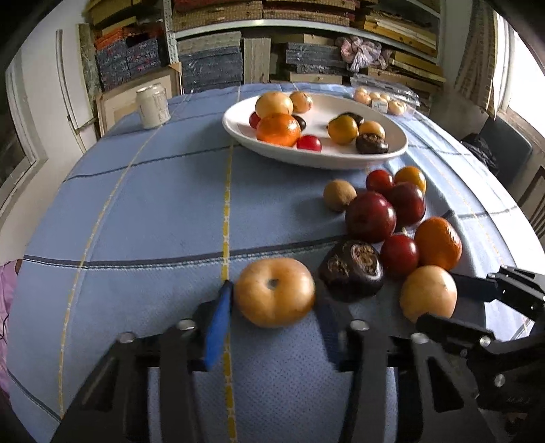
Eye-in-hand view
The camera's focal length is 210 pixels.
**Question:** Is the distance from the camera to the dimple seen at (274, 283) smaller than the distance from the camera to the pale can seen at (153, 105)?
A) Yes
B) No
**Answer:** A

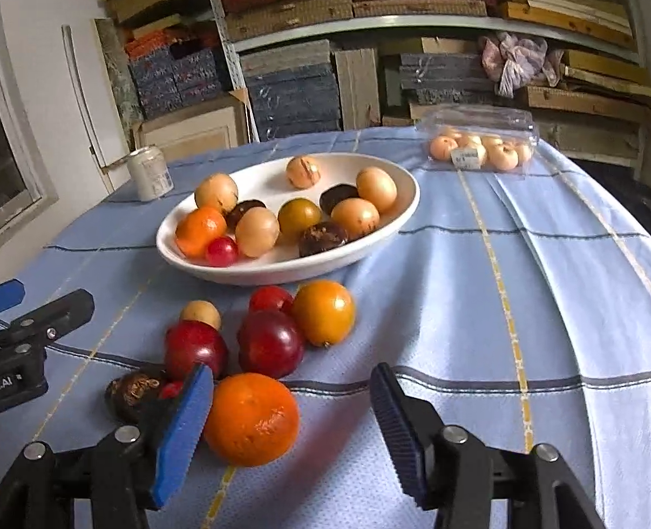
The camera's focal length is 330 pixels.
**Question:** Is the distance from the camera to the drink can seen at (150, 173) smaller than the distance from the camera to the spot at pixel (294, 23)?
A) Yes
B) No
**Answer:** A

